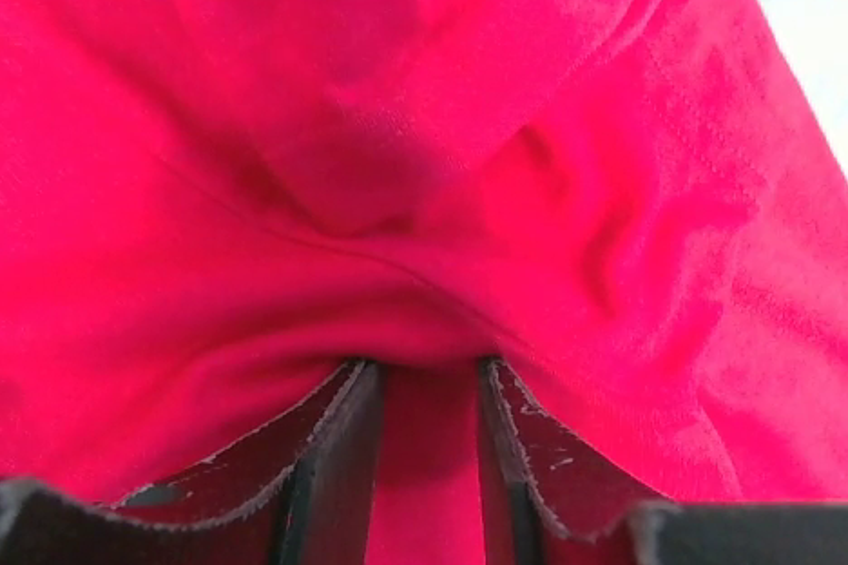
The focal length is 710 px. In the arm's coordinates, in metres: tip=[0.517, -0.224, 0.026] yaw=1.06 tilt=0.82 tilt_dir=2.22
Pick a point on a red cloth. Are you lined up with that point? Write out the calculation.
Red cloth: pixel (241, 118)
Spot straight below the gripper: (425, 365)
Offset right in the picture ≈ -0.037 m
Offset up in the picture ≈ 0.049 m
Picture right, in the arm's axes = (cos(yaw), sin(yaw)) = (cos(1.06), sin(1.06)) = (0.489, 0.872)
Picture up, in the arm's axes = (-sin(yaw), cos(yaw)) = (-0.872, 0.489)
Move = offset right × picture right + offset up × picture up = -0.037 × (0.489, 0.872) + 0.049 × (-0.872, 0.489) = (-0.061, -0.008) m
New position = tip + move = (0.517, -0.224) + (-0.061, -0.008) = (0.456, -0.232) m
Distance to move = √((-0.061)² + (-0.008)²) = 0.062 m
Lined up (within 0.02 m)? 0.062 ≥ 0.02, so no
